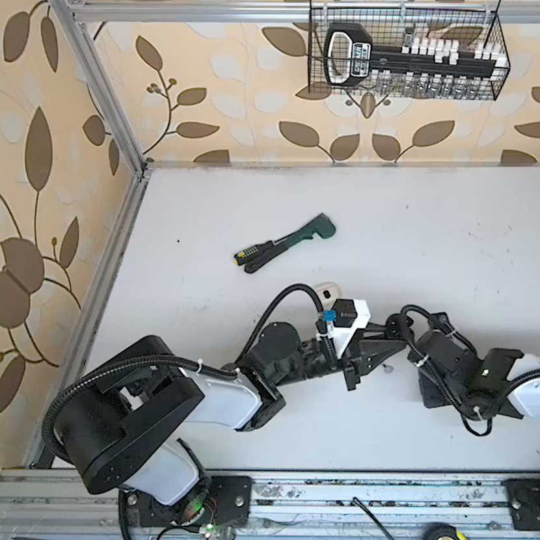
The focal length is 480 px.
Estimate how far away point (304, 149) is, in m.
1.227
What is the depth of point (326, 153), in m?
1.241
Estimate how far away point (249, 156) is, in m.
1.240
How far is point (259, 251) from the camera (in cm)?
104.0
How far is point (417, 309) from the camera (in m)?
0.753
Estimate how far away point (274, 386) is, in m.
0.668
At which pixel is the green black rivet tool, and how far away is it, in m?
(322, 228), 1.086 m
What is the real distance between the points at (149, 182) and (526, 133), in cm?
94.9
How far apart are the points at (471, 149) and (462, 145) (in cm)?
2.7
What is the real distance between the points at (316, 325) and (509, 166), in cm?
79.7
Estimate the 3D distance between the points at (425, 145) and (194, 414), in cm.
90.6
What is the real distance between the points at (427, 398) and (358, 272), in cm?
32.6
